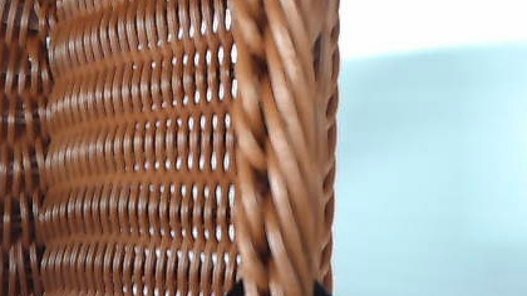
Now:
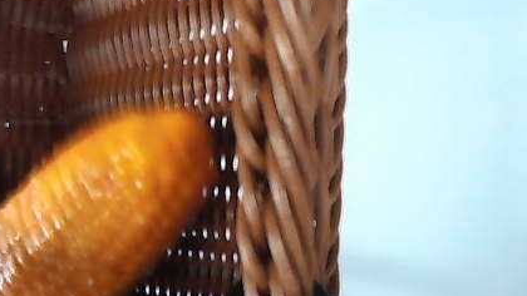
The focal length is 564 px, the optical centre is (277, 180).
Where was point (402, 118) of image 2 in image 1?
hidden
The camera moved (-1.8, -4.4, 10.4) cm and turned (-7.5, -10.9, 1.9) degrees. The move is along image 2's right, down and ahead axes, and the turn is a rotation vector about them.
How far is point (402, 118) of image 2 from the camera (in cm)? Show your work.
In image 1: hidden, so can't triangulate
Estimated depth ≈ 32.1 cm
